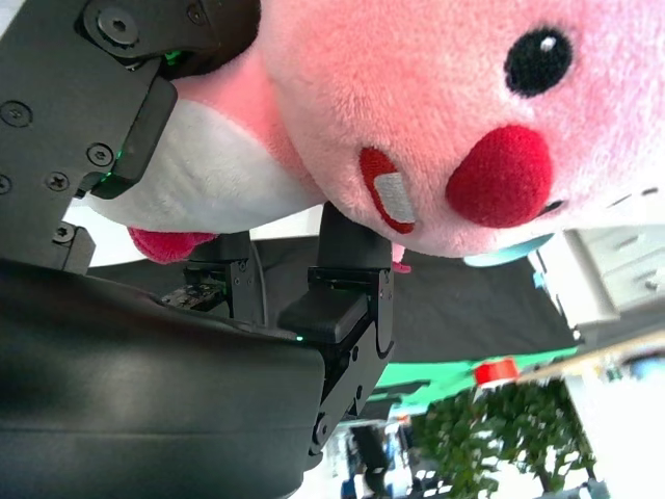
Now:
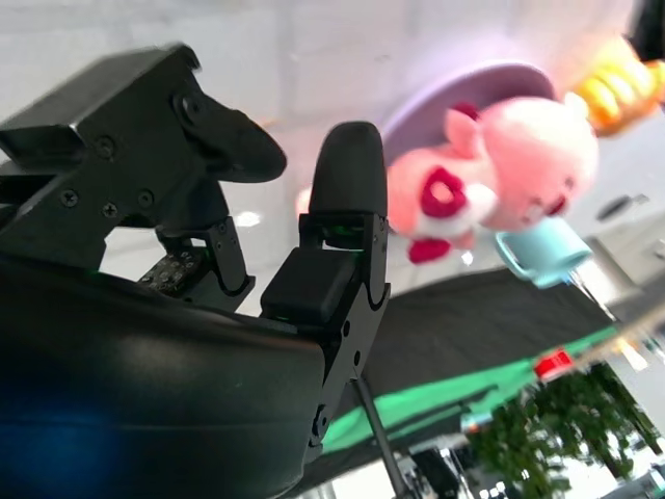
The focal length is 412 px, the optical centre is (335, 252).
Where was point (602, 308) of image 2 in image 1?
[568, 322]
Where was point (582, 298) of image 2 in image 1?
[548, 306]
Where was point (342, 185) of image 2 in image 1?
moved
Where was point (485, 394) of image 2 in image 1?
[416, 388]
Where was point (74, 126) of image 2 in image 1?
moved
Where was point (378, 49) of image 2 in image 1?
out of view
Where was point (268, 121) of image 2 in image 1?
out of view
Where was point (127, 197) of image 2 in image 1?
on the gripper
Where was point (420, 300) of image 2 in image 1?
hidden
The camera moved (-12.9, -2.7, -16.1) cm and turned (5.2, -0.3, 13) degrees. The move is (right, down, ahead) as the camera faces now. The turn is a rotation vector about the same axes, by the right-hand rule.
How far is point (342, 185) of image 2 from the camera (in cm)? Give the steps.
Same point in image 1: it moved, so can't triangulate
Depth by eye ≈ 12.8 cm
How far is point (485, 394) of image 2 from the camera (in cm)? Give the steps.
Same point in image 1: (416, 388)
Lens distortion: small
Corrected for the turn = (416, 388) rotated by (-5.2, 0.3, -13) degrees = (455, 408)
Shift in x = 455 − 485 = -30 px
Pixels from centre = 455 − 335 = 120 px
Depth = (focal length × move right − pixels from centre × move ahead) ÷ shift = (412 × (-12.9) − 120 × (-16.1)) ÷ (-30) = (-5314.8 − (-1932)) ÷ (-30) = -3382.8 ÷ (-30) = 112.8 cm
